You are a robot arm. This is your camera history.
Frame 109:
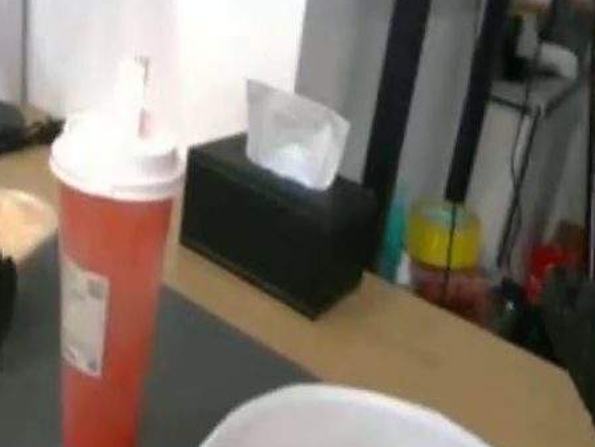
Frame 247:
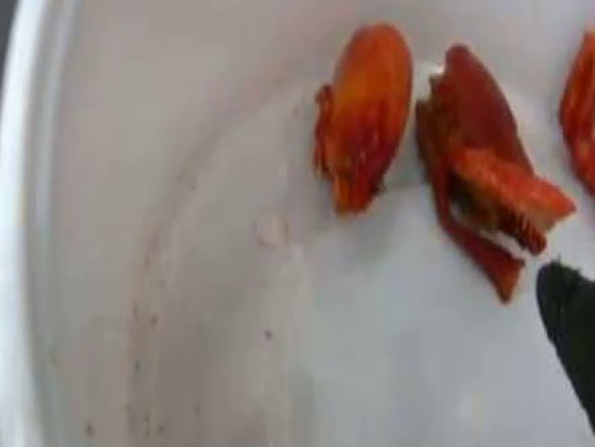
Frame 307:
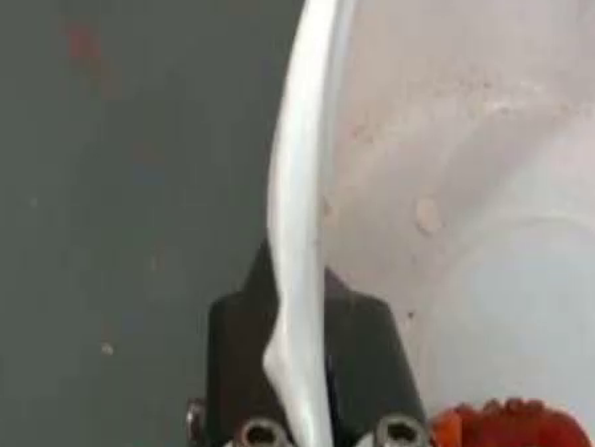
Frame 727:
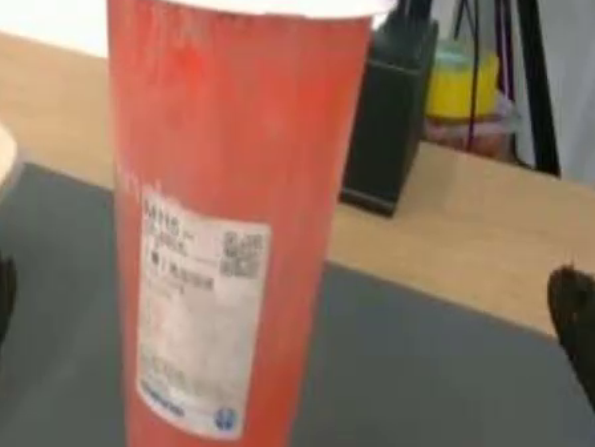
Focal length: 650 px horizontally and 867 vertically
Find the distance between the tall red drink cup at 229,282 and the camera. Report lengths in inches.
6.9 inches.
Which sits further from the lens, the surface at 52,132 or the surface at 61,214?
The surface at 52,132.
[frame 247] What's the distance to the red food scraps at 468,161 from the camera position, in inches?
7.6 inches.
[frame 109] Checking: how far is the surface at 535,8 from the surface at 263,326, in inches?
81.2 inches.
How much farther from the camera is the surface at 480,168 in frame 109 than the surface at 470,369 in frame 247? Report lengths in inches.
65.4 inches.
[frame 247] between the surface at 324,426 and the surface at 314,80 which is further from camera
The surface at 314,80.
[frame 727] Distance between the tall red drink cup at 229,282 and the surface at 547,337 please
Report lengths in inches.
11.5 inches.
